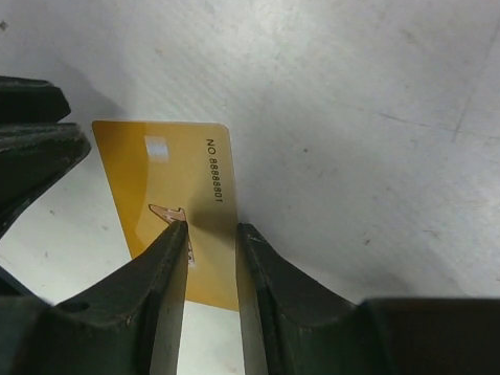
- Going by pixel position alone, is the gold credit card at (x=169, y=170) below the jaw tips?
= no
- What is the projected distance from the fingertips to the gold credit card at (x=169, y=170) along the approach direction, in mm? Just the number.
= 16
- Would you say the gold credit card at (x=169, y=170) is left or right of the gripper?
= left
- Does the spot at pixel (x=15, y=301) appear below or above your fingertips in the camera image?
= below
